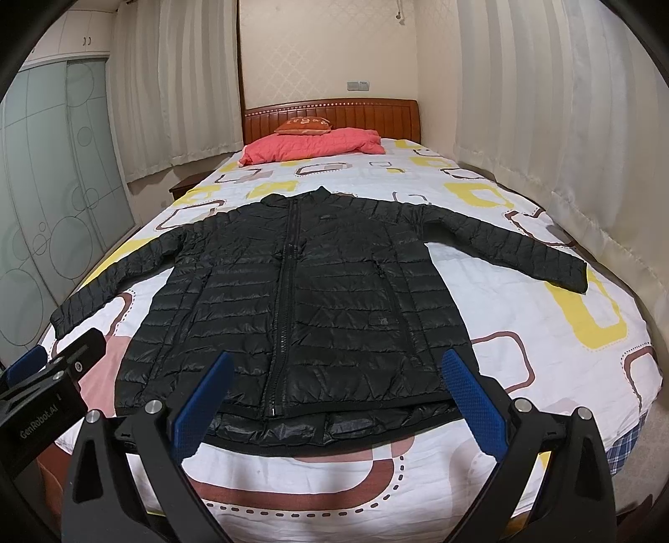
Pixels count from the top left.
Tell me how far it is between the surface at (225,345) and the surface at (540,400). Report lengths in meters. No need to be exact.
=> Approximately 0.40m.
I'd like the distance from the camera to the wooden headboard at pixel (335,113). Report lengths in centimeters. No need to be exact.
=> Approximately 164cm.
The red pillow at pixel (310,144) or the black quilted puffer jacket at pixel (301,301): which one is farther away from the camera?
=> The red pillow.
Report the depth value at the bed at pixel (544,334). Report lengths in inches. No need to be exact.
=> Approximately 12in.
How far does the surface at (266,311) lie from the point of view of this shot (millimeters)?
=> Approximately 347mm.
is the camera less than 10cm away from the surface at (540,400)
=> No.
